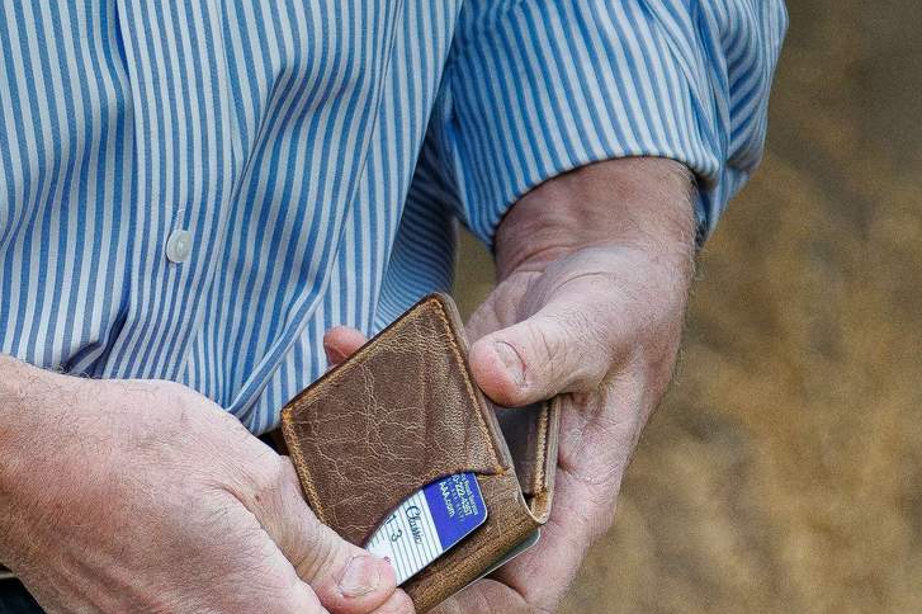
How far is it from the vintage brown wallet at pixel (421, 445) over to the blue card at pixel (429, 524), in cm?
About 2.6 cm
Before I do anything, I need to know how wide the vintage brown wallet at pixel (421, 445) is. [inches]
About 3.1 in
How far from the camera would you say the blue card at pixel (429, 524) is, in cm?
About 71.9 cm
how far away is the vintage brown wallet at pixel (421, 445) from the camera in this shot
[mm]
About 730 mm
